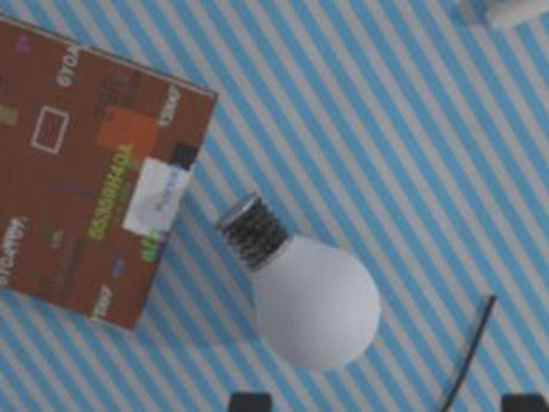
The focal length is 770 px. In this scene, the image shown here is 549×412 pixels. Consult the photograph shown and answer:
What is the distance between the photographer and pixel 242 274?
0.379 meters

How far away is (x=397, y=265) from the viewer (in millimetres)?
375

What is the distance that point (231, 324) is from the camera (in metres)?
0.386

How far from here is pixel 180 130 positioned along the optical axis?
0.342 m

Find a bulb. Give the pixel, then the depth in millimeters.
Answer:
[302,290], 327 millimeters

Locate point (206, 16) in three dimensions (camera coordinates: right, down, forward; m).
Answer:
(-0.031, -0.087, 0.347)

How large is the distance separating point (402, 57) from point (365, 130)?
38mm

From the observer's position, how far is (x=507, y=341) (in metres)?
0.383

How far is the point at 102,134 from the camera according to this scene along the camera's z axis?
1.129ft

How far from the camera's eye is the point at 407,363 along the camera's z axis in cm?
38.8

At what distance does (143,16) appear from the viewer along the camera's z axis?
348 millimetres

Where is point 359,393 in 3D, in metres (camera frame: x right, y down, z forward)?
(0.043, 0.093, 0.393)

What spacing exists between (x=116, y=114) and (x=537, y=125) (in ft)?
0.635
